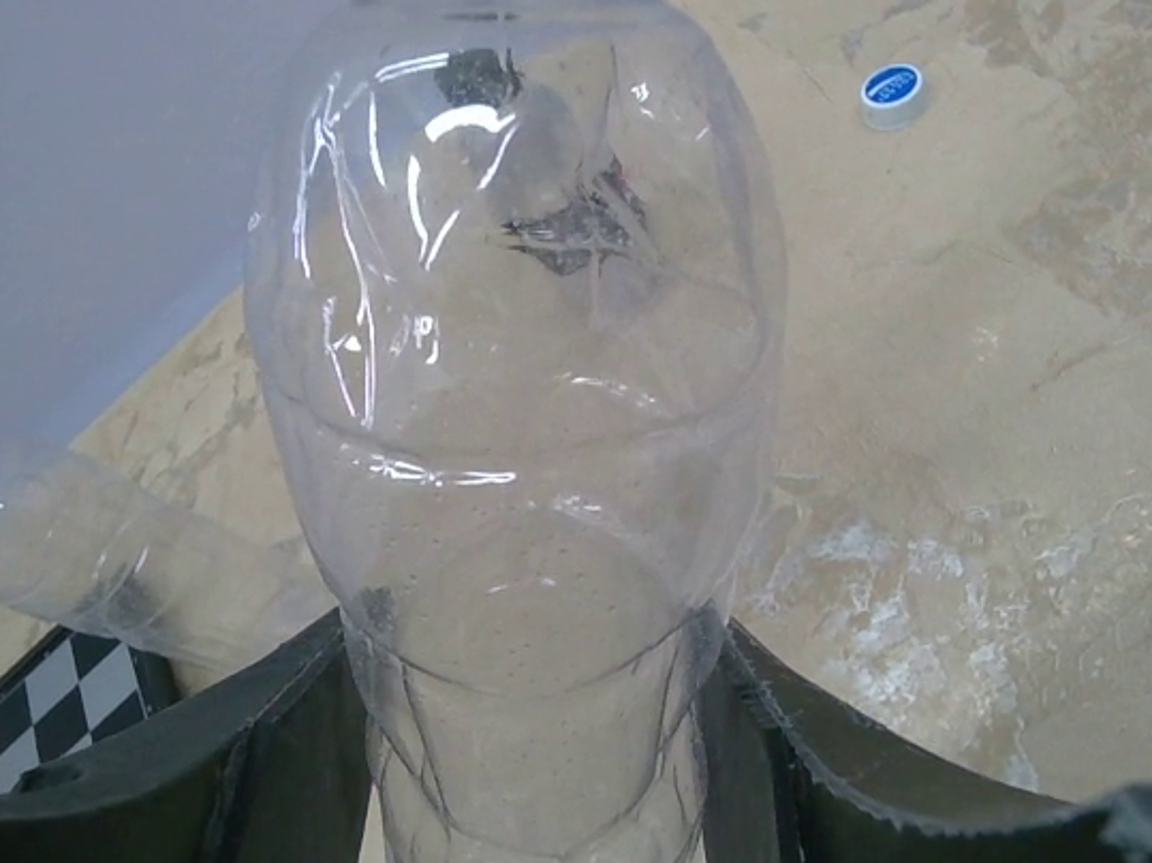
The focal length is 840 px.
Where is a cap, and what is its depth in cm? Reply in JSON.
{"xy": [896, 97], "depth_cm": 40.5}
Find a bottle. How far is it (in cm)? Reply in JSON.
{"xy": [37, 528], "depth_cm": 30.2}
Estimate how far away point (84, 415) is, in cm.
63.3
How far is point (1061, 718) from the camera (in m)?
0.272
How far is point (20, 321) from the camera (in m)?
0.582
